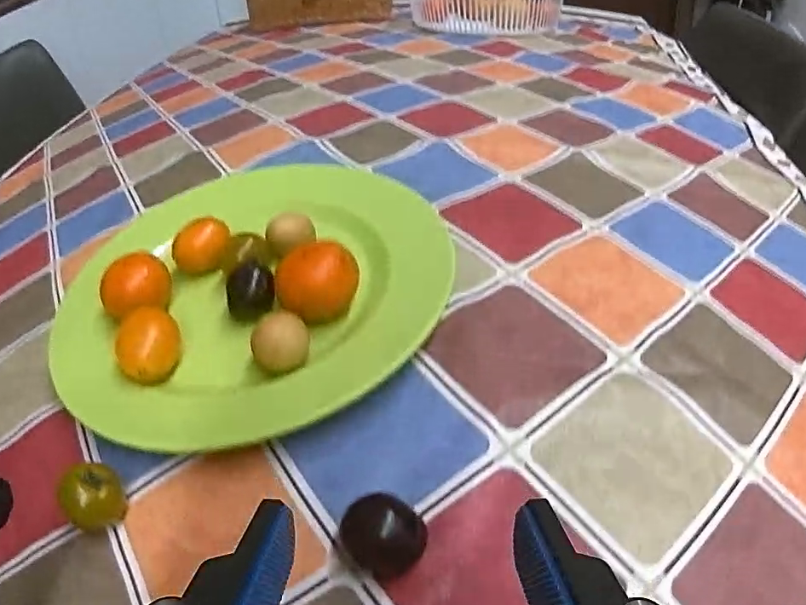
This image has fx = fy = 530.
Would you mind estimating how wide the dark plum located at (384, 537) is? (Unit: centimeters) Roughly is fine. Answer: 3 cm
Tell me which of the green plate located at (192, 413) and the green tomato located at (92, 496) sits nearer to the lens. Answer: The green tomato
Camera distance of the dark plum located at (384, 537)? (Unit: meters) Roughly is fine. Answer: 0.16 m
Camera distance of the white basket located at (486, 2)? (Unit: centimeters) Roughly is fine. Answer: 58 cm
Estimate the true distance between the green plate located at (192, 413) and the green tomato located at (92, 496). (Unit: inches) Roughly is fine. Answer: 2 in
